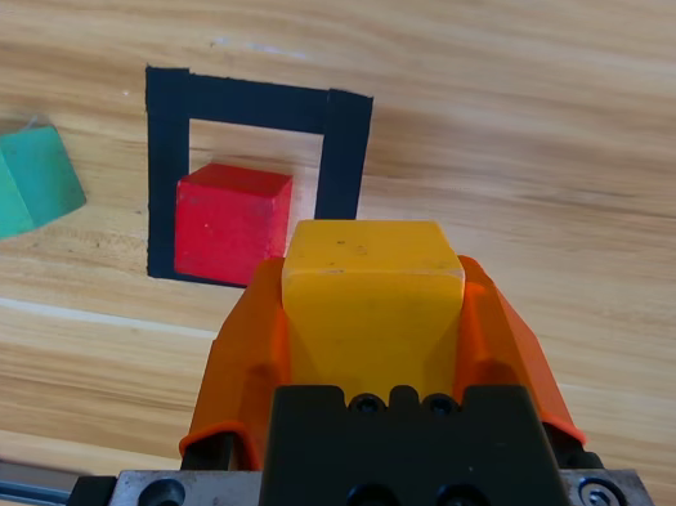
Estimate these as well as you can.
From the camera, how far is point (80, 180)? 24.6 centimetres.
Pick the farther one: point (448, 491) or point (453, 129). Point (453, 129).
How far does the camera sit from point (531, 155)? 22.3 centimetres.
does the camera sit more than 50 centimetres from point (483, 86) No.
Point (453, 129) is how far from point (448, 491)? 18.2 centimetres.
